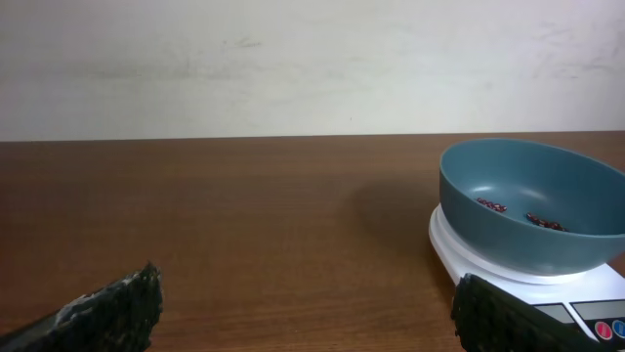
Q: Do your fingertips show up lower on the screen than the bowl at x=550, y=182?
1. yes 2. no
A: 1.
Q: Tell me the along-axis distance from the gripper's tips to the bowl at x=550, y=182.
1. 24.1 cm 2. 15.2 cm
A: 1.
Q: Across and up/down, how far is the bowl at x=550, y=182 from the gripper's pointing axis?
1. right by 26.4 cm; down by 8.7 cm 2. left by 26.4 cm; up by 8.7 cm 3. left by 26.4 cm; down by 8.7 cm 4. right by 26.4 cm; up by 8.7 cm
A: 1.
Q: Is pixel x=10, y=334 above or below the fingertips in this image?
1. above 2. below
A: 2.
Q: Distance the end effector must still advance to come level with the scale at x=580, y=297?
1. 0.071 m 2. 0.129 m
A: 2.
